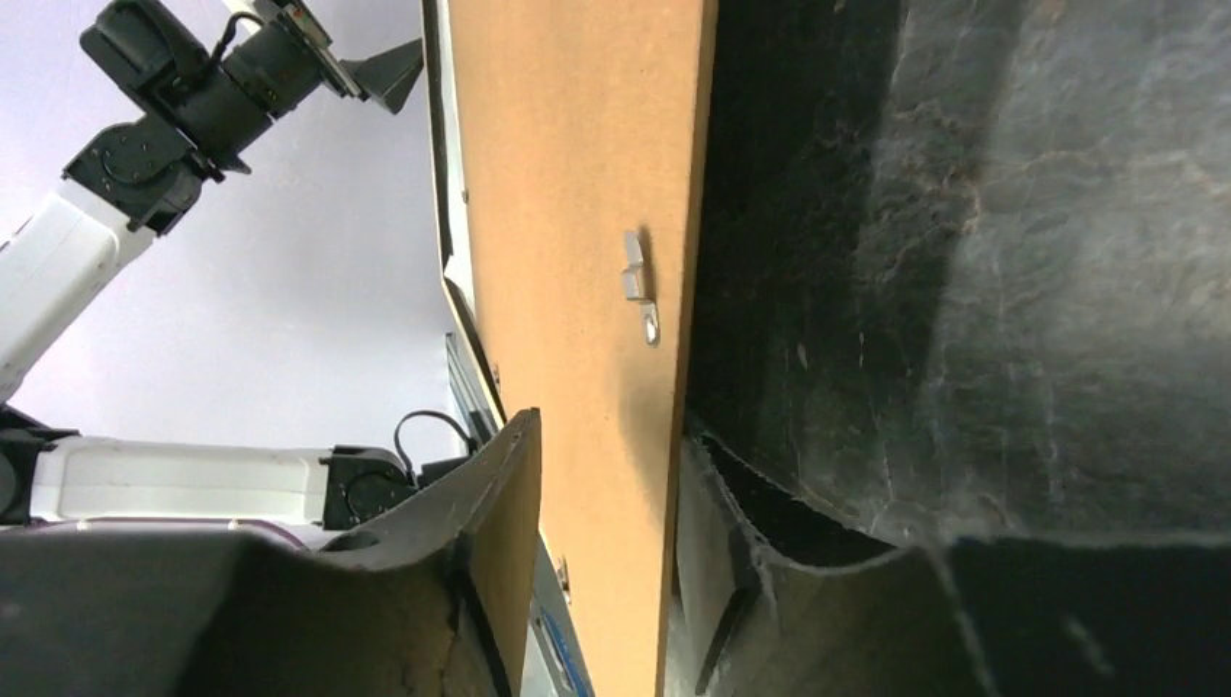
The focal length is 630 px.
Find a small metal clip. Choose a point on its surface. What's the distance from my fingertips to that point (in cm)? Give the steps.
Where the fingertips would meet: at (605, 421), depth ≈ 15.0 cm
Small metal clip: at (639, 294), depth ≈ 13.0 cm
Ahead = object depth − fingertip depth = 13.0 − 15.0 = -2.0 cm
Right of the fingertips ≈ 0.7 cm
Down from the fingertips ≈ -2.8 cm
Straight-line distance = √(ahead² + right² + down²) = √((-2.0)² + 0.7² + (-2.8)²) = 3.5 cm
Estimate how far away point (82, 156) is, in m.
0.457
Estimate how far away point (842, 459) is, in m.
0.142
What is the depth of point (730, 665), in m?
0.077
